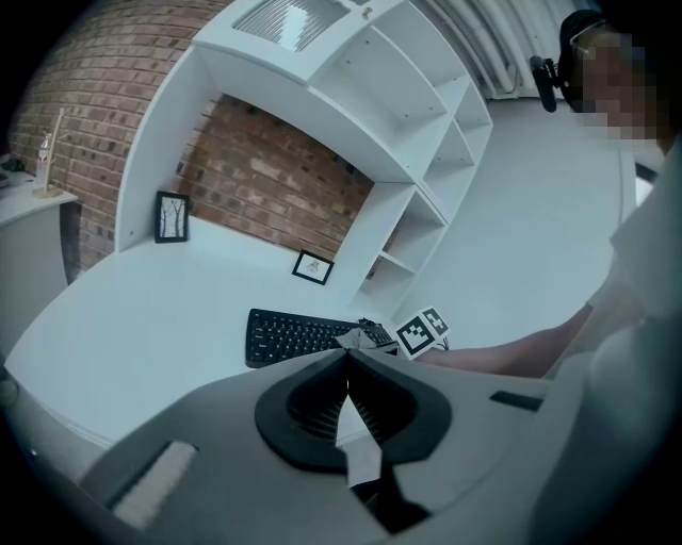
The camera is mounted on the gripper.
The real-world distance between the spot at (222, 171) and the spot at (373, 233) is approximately 609 millimeters.
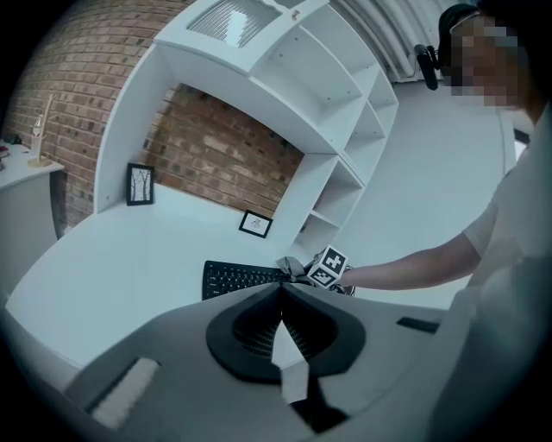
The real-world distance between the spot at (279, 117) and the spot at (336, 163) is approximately 300 millimeters.
